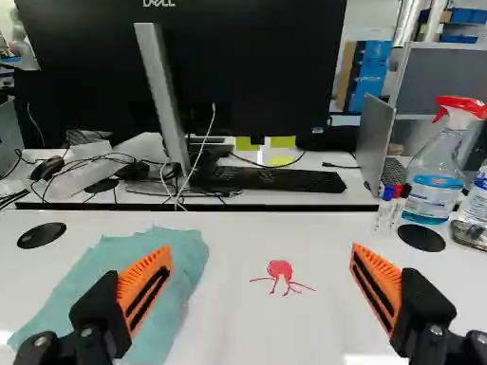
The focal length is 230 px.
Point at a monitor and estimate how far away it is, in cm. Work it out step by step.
Location: (241, 50)
Edge pixels: (36, 54), (337, 54)
Apparent size = 337 - 36 = 301 px
Physical size: about 68.6 cm
Distance from the camera = focal length * physical size / apparent size = 230 * 68.6 / 301 = 52.4 cm
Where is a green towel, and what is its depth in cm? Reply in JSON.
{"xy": [174, 308], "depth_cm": 32.7}
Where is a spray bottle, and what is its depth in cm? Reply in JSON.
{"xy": [432, 183], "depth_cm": 47.8}
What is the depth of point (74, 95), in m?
0.544
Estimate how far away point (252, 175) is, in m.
0.663
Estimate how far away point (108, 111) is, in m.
0.583
